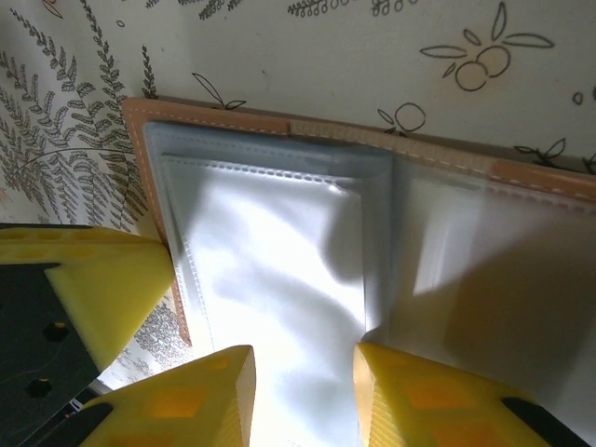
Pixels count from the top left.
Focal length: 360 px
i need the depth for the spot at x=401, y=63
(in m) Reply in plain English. Maybe 0.068 m.
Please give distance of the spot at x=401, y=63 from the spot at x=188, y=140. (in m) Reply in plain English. Just about 0.058 m.
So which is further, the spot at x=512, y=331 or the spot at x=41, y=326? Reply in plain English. That would be the spot at x=41, y=326.
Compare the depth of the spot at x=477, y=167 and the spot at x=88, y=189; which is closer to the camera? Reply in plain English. The closer one is the spot at x=477, y=167.
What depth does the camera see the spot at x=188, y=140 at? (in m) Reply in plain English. Approximately 0.098 m.
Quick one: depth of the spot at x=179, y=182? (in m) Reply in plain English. I'd estimate 0.105 m.
